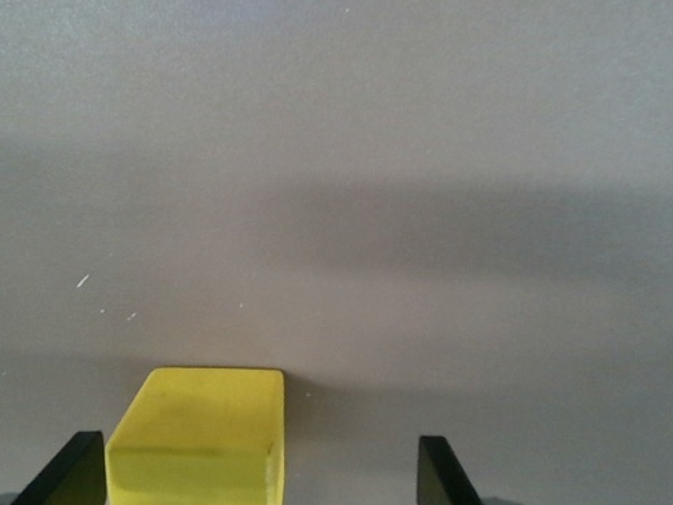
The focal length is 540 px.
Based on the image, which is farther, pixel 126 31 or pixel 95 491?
pixel 126 31

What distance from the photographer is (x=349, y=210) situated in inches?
7.20

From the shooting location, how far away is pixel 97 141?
174mm

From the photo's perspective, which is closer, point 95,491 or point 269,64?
point 95,491

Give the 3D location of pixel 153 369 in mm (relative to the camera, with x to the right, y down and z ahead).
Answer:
(-69, 44, 195)

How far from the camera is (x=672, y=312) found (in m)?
0.196

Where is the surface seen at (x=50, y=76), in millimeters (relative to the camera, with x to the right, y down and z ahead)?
(-94, -58, 168)

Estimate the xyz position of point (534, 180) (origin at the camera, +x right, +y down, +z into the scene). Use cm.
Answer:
(6.6, -2.4, 18.2)

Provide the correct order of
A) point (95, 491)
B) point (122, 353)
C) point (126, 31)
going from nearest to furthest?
point (95, 491) → point (126, 31) → point (122, 353)

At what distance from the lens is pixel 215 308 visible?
190mm

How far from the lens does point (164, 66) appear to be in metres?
0.169

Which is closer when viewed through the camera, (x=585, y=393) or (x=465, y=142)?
(x=465, y=142)

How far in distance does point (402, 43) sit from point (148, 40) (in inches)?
3.18

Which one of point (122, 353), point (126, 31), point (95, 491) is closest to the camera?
point (95, 491)

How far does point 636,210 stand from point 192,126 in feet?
0.498

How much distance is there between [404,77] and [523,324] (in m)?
0.096

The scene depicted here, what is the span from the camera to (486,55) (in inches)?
6.77

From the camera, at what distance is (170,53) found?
0.168 m

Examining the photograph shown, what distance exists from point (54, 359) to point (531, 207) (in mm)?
181

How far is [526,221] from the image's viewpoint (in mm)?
186

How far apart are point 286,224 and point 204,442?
0.246 feet

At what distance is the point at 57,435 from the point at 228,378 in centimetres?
7.8

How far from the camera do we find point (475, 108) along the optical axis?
176mm
